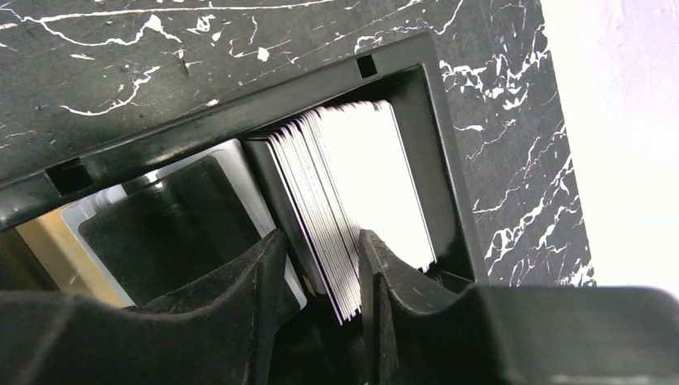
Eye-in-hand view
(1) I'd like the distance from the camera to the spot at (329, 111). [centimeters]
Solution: 13.6 centimeters.
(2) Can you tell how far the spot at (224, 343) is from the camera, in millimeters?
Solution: 70 millimeters.
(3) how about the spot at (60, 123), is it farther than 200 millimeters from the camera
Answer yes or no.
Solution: No.
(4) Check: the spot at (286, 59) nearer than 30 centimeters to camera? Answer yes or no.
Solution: Yes.
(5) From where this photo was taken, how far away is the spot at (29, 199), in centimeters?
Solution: 7.6 centimeters.
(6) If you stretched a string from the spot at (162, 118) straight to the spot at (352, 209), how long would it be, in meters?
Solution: 0.094 meters.
